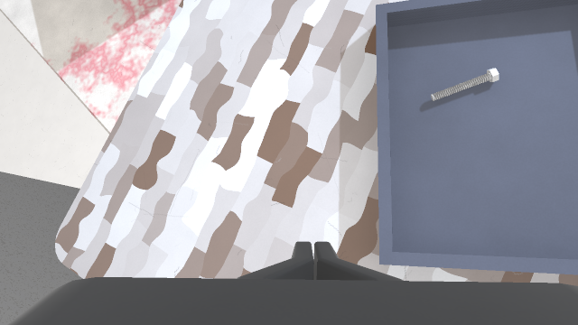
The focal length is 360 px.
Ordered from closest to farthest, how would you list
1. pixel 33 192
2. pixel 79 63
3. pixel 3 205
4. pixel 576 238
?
1. pixel 576 238
2. pixel 79 63
3. pixel 3 205
4. pixel 33 192

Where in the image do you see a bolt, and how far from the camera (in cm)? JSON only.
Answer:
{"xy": [487, 77], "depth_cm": 18.3}

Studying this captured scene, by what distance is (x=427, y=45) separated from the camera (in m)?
0.200

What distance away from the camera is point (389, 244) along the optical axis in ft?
0.551

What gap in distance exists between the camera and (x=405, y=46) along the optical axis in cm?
20.4

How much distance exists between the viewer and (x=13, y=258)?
606mm

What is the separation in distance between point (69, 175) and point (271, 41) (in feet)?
4.079

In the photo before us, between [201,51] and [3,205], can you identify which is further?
[3,205]

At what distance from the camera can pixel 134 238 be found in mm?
225

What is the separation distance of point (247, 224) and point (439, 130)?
116 millimetres

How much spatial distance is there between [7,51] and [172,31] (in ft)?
5.422

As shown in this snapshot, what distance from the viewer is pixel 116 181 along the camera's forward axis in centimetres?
24.0

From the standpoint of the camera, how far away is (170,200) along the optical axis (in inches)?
8.86

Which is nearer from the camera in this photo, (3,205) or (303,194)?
(303,194)

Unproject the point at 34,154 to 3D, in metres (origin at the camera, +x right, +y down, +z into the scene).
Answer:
(-0.911, -0.027, 1.294)

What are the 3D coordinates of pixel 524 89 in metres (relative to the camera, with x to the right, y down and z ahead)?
(0.118, -0.036, 0.181)

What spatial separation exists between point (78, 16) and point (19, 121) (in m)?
1.360

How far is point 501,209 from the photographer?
0.561 feet

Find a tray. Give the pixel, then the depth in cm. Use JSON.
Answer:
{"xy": [480, 135], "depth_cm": 18.1}
